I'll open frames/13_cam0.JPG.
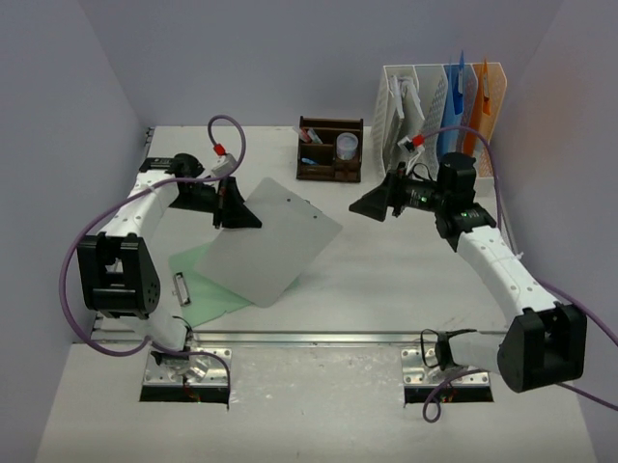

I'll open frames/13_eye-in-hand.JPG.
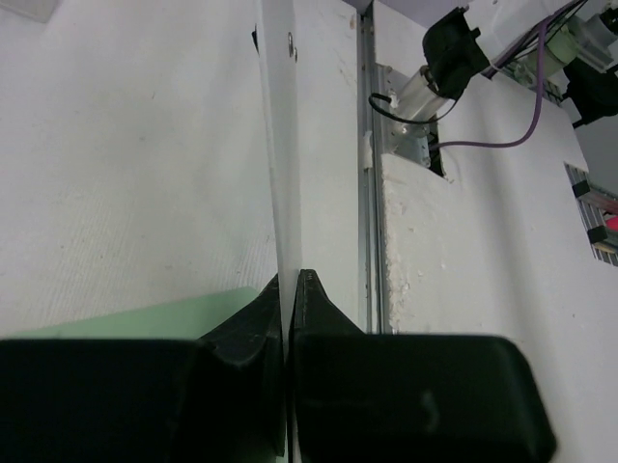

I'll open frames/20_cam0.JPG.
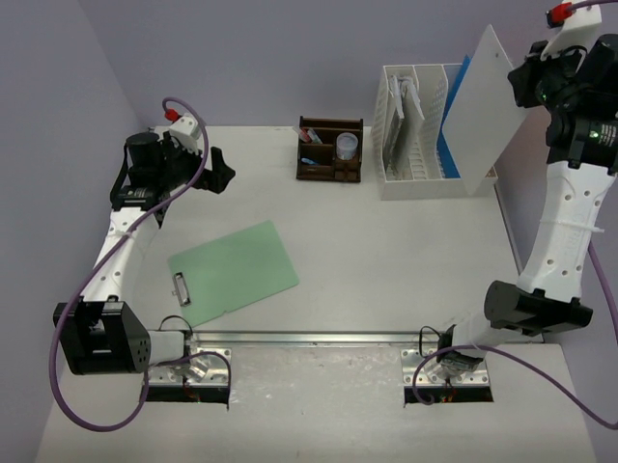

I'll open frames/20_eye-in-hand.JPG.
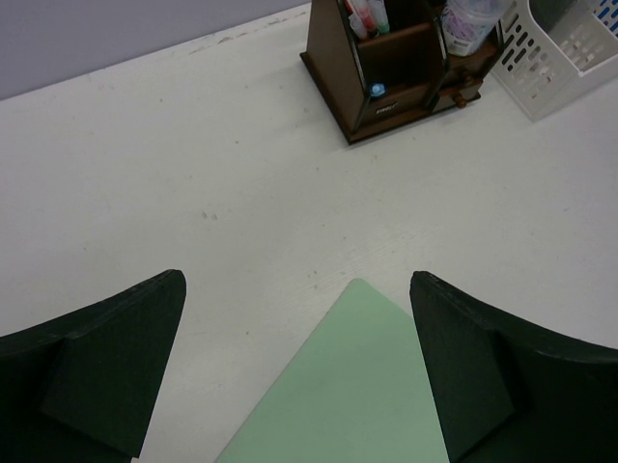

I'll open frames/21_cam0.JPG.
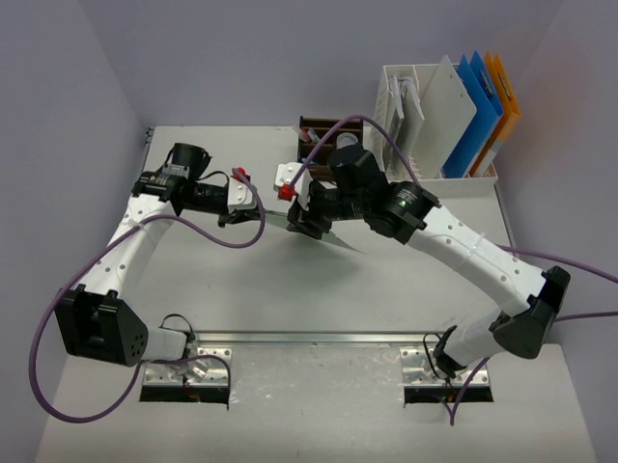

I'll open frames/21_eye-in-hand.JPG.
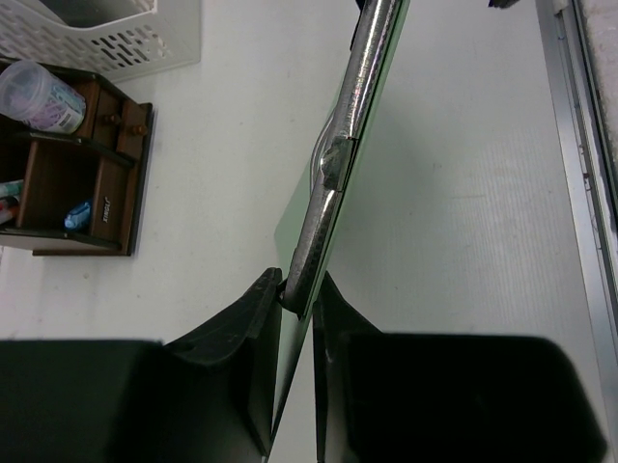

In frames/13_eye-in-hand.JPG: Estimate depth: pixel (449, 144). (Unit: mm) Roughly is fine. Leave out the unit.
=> 652
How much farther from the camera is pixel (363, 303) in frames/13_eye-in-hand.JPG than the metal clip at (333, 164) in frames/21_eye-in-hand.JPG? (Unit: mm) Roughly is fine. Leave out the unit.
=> 338
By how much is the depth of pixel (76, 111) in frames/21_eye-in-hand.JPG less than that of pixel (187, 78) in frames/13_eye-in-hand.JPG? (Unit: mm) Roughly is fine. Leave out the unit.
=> 66
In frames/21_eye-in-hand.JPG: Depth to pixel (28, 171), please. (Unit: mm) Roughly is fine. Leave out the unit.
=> 376
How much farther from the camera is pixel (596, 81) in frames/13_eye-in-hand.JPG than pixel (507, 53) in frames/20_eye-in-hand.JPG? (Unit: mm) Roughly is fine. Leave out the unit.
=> 1170
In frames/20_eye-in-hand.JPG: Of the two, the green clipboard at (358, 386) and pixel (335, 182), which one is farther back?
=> pixel (335, 182)
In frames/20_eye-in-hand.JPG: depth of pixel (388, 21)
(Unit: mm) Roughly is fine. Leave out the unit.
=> 416
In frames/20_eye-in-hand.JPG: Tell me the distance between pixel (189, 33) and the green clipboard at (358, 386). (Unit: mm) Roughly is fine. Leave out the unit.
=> 471
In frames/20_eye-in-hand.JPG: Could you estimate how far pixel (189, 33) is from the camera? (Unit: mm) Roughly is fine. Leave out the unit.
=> 480
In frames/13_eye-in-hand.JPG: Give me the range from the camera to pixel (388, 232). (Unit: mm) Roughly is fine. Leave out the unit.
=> 495
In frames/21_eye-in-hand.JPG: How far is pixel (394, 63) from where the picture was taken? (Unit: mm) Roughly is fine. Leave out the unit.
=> 416
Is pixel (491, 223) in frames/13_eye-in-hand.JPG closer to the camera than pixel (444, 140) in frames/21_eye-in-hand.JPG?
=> No.
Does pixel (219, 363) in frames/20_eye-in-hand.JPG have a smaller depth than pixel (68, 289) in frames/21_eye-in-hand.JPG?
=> Yes.
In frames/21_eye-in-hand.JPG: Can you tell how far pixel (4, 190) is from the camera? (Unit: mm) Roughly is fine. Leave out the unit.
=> 361
